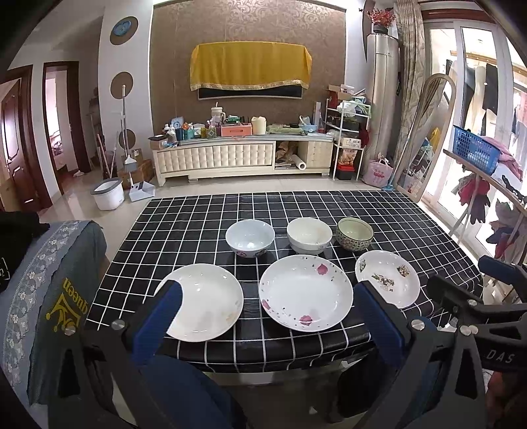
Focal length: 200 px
- depth from camera for the plain white bowl near (249, 237)
Report lengths in cm. Number only.
= 51.1
- Give me the depth of the patterned bowl near (359, 233). Report lengths in cm. Number only.
= 53.7
- Check whether the plain white bowl near (249, 237) measures more than 7.4 centimeters from side to side. Write 1 for yes and 0 for no.
= 1
